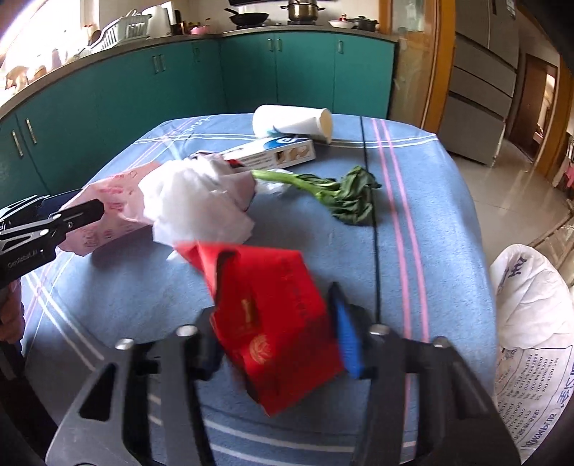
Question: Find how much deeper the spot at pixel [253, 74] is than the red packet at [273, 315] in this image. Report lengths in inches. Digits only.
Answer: 48.4

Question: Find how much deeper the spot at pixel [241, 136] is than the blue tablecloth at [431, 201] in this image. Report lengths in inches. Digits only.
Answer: 4.5

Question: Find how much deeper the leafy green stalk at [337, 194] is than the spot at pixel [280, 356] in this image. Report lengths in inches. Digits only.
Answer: 3.3

